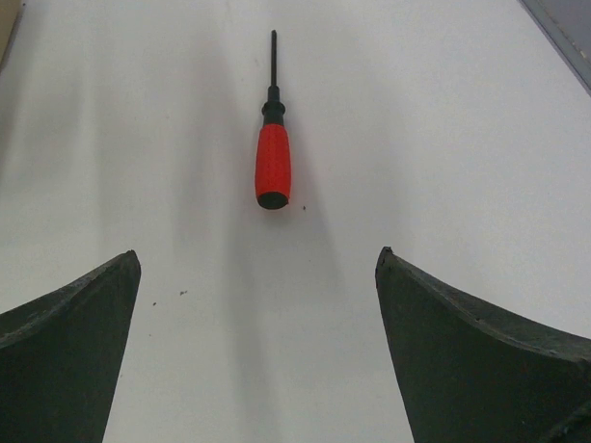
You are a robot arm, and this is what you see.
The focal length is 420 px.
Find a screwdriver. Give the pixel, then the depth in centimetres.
x=271, y=155, 25.4 centimetres

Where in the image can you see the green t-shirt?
This image doesn't seem to have a green t-shirt in it.

